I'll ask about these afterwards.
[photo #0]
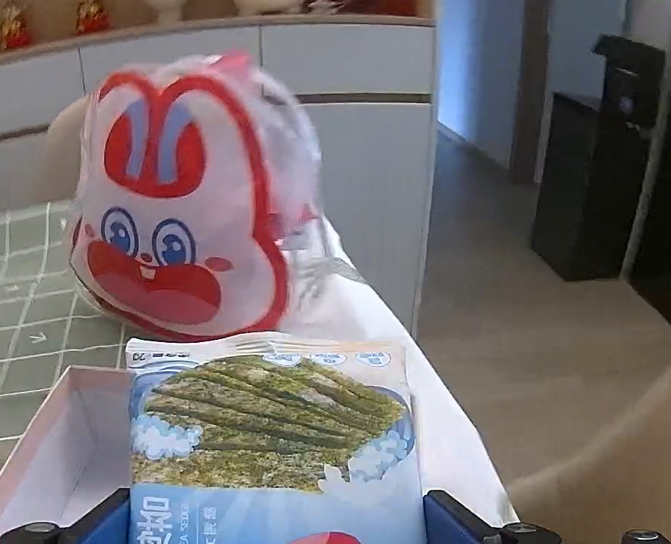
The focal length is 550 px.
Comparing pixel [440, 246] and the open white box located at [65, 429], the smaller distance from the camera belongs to the open white box located at [65, 429].
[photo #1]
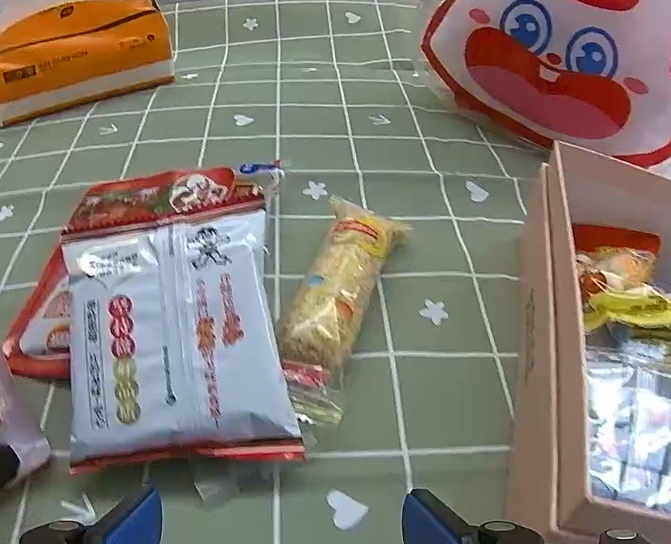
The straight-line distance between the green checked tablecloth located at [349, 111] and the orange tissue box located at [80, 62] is 8.7 inches.
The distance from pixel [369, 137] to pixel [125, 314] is 9.5 inches.
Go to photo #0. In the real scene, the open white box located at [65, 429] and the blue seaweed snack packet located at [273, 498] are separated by 8.7 inches, point to point.
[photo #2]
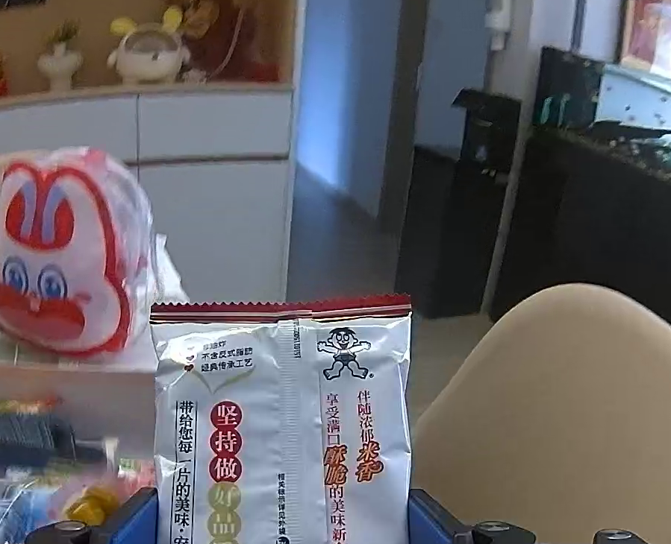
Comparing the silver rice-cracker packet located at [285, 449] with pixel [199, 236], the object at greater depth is pixel [199, 236].
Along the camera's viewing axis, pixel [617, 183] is 71.9 inches out.
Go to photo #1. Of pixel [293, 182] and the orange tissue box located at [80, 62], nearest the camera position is pixel [293, 182].
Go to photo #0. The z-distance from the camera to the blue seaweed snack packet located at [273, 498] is 4.6 inches.
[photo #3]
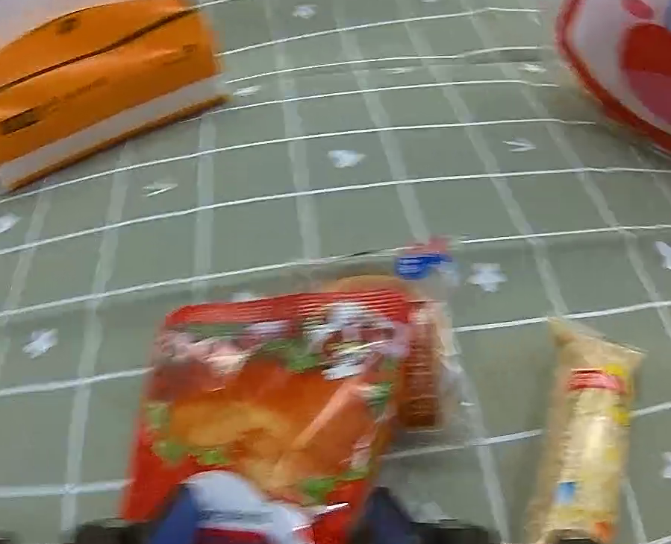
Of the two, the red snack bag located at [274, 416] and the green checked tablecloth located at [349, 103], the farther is the green checked tablecloth.
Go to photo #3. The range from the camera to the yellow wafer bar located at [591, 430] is 6.4 inches.
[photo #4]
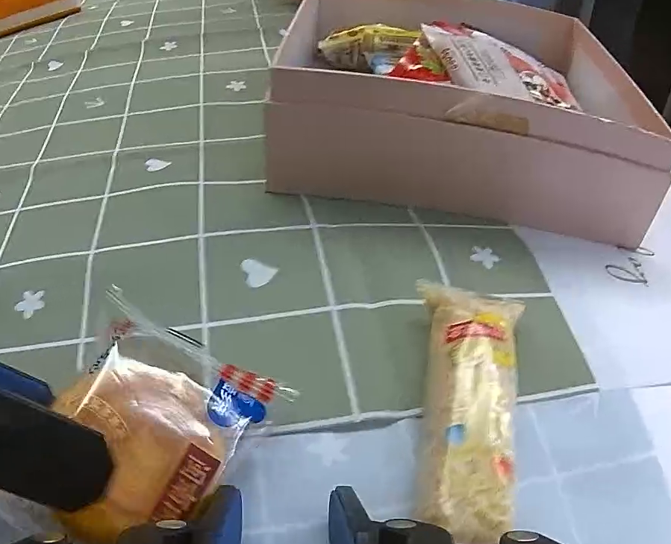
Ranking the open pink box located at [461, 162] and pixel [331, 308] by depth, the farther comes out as the open pink box located at [461, 162].
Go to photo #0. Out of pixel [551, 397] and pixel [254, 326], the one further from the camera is pixel [551, 397].
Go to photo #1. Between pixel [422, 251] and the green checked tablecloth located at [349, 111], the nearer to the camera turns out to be pixel [422, 251].
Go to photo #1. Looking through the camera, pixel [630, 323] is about 9.2 inches away.
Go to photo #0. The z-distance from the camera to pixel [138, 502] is 4.4 inches.
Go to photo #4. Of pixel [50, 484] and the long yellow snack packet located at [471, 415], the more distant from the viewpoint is the long yellow snack packet located at [471, 415].
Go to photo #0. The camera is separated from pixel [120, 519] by 4.1 inches.
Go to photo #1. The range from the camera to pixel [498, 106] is 15.3 inches.
